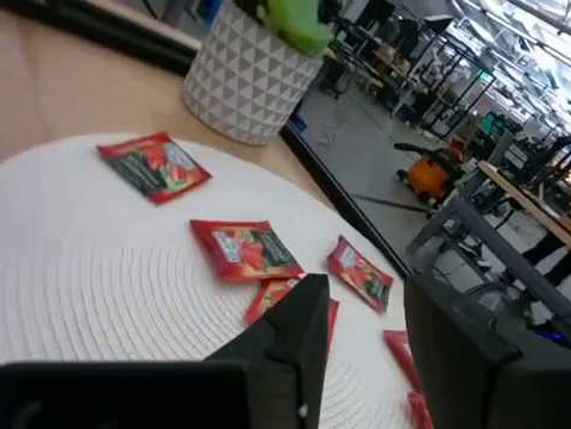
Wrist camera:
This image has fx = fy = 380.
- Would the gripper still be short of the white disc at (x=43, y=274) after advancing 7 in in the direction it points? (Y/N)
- N
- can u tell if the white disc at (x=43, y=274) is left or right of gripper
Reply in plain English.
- Pretty sure it's left.
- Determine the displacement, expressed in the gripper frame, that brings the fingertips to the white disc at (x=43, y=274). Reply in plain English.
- You'd move 6.2 in to the left, 1.6 in down and 3.0 in forward.
